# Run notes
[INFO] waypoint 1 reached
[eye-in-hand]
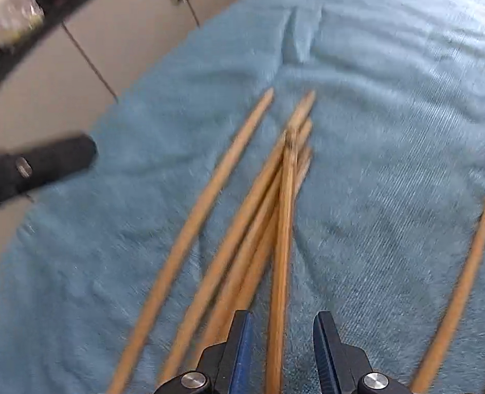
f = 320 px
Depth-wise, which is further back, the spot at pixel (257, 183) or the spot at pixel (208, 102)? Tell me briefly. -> The spot at pixel (208, 102) is the farther one.
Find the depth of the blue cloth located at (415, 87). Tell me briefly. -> Its depth is about 177 millimeters.
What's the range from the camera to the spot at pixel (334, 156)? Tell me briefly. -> The depth is 165 millimeters.
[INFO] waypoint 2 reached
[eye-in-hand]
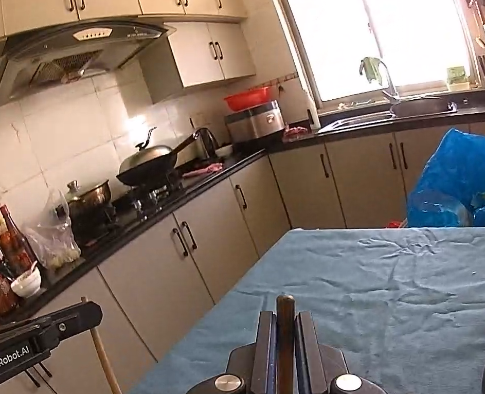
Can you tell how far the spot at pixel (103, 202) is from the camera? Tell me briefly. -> 1214 millimeters or so.
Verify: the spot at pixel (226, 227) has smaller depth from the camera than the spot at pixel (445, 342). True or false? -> False.
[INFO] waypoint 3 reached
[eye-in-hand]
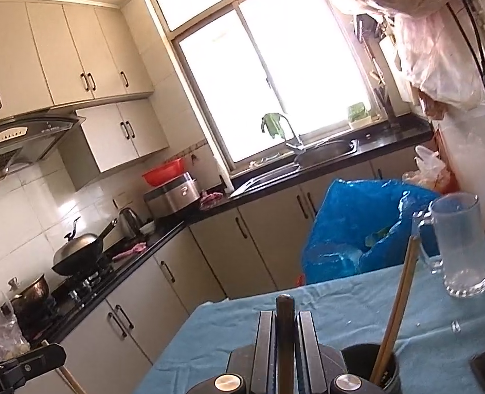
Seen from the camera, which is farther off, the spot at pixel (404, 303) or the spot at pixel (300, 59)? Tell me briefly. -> the spot at pixel (300, 59)
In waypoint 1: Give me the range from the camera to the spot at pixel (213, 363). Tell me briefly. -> That's 83 millimeters.
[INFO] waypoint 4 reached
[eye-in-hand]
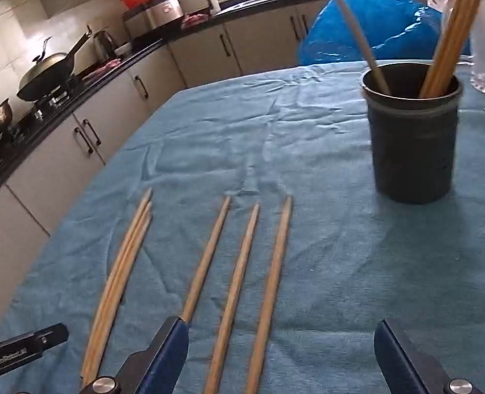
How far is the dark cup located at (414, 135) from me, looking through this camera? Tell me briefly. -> That's 196 millimeters.
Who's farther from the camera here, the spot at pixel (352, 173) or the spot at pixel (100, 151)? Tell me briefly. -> I'd go with the spot at pixel (100, 151).
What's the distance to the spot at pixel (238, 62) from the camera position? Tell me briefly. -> It's about 1562 millimeters away.
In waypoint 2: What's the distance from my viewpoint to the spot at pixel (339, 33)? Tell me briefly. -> Roughly 1881 millimeters from the viewpoint.
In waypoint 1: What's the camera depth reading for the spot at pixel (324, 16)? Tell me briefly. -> It's about 253 millimeters away.
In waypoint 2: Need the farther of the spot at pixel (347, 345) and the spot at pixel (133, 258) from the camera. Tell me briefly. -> That would be the spot at pixel (133, 258).
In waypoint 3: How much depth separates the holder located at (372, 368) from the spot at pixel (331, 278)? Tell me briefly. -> Approximately 515 millimeters.
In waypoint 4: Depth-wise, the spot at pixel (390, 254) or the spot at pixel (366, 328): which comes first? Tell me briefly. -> I'd say the spot at pixel (366, 328).
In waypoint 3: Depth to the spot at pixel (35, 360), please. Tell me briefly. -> I'd say 168 millimeters.
